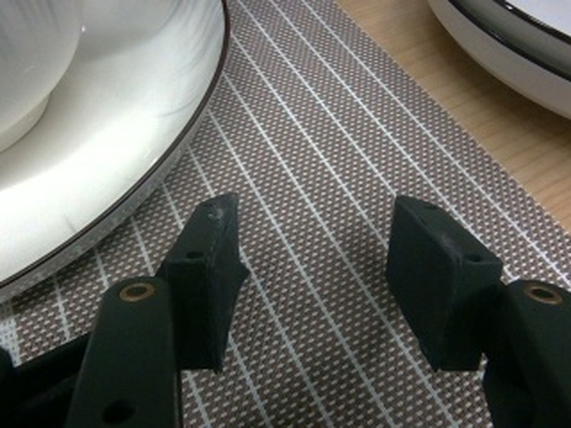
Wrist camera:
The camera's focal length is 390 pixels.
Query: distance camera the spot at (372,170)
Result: 5.0 in
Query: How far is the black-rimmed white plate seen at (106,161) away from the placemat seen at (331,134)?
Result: 2.9 in
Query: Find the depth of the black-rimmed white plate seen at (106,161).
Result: 4.7 in
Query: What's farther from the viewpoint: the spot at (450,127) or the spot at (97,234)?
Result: the spot at (450,127)
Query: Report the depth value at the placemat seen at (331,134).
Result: 5.3 in
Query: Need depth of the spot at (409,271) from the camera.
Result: 3.1 in
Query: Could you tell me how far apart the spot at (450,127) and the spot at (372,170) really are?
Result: 1.4 in
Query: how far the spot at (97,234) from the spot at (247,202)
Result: 1.8 in
